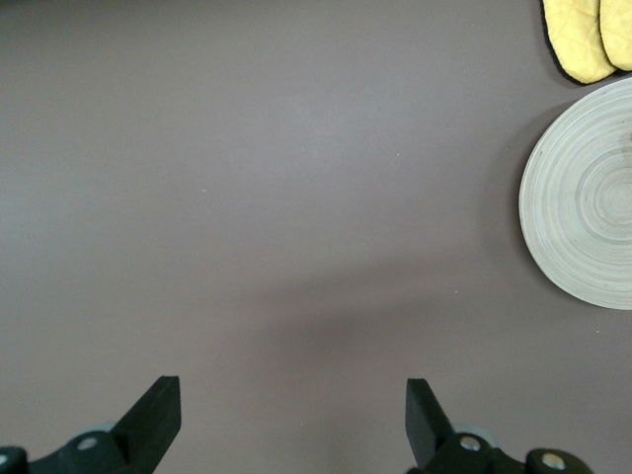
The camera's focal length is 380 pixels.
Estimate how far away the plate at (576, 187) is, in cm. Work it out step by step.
Actual size ≈ 25.3 cm
Opposite edges: (575, 104), (575, 295)
Size in pixels = 295 − 104 = 191 px
Depth = focal length × actual size / size in pixels = 380 × 25.3 / 191 = 50.3 cm
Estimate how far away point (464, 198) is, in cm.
53.2
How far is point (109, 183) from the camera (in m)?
0.560
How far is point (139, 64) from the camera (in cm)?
53.3
